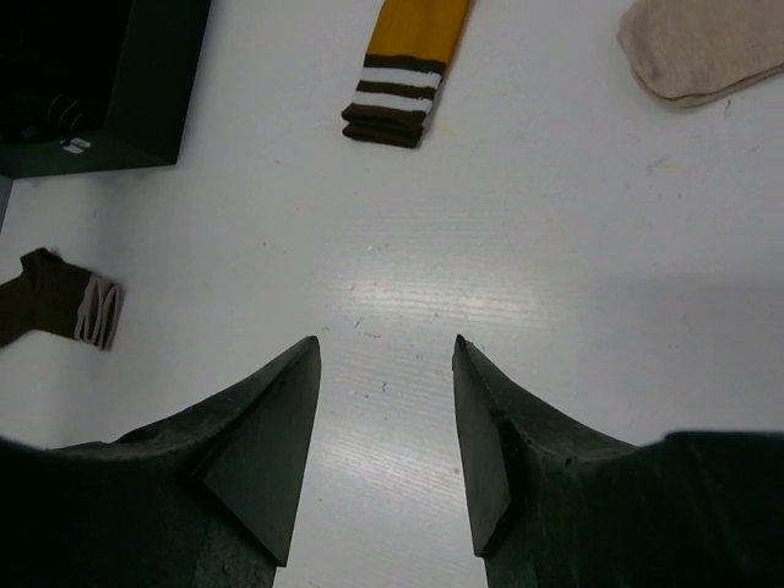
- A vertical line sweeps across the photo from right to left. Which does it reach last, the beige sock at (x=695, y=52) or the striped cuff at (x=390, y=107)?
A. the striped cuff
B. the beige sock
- A. the striped cuff
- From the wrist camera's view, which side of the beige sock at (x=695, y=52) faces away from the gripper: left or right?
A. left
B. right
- B. right
